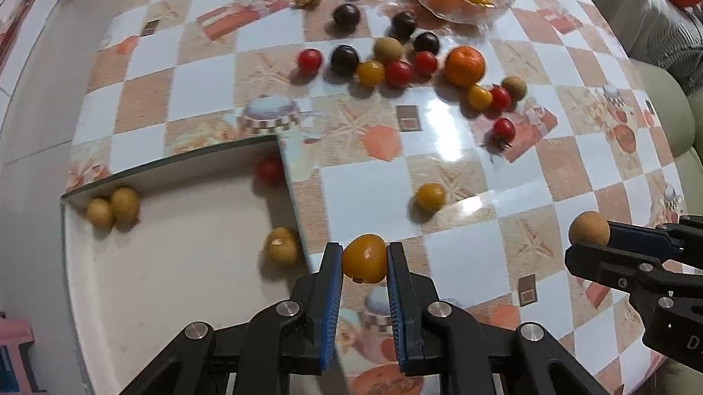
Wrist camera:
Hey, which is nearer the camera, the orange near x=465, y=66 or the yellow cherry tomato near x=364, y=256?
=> the yellow cherry tomato
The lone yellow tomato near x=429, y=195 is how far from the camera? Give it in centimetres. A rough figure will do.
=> 21cm
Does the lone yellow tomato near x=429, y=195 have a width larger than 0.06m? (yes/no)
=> no
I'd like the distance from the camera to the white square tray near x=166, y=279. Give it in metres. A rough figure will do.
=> 0.18m
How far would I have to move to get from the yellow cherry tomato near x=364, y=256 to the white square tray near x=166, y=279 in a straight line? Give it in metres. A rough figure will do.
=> 0.17m
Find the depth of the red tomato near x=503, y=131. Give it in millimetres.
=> 236mm
